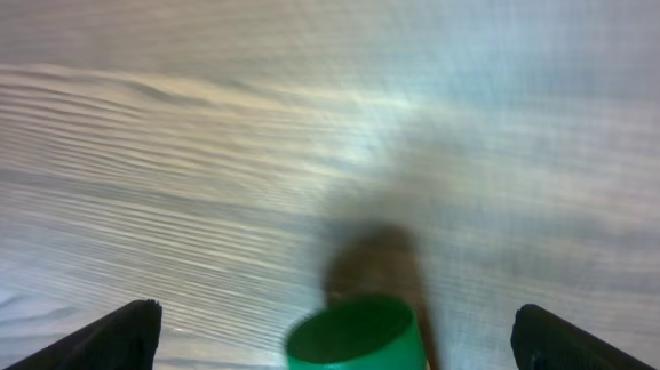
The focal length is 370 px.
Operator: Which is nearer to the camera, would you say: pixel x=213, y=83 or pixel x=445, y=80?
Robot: Pixel x=445, y=80
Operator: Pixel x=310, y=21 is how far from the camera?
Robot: 202 mm
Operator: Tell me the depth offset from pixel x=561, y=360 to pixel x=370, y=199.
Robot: 130 mm
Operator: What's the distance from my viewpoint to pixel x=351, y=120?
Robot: 202 mm
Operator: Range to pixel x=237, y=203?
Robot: 224 mm
